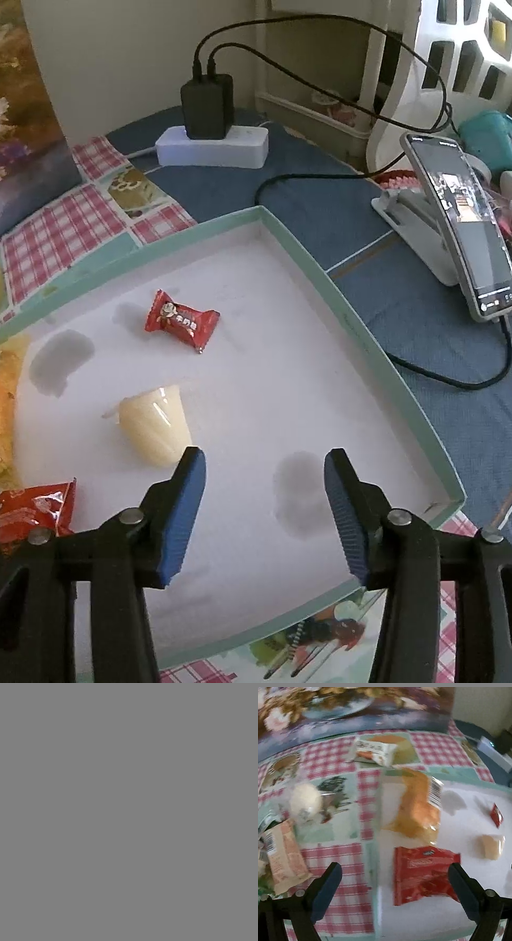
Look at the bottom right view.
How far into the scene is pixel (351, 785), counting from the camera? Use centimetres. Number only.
22

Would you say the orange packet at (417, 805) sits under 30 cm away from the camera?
yes

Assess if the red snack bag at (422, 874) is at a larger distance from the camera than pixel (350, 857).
no

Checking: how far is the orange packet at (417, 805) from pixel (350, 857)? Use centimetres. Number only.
11

